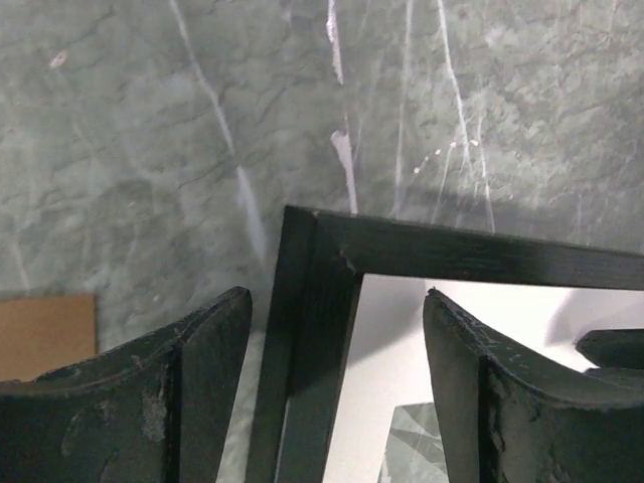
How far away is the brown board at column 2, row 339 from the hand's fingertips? 9.6 cm
